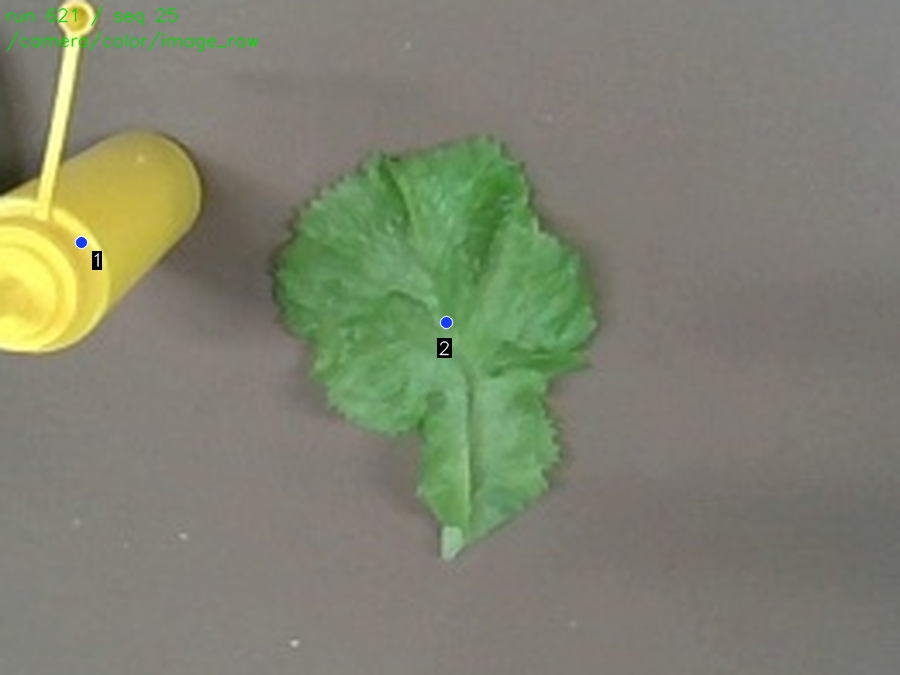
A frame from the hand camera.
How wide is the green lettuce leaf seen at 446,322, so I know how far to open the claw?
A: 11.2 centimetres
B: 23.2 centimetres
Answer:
A
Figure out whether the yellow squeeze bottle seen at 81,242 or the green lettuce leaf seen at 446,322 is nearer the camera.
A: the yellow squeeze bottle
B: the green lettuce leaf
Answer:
A
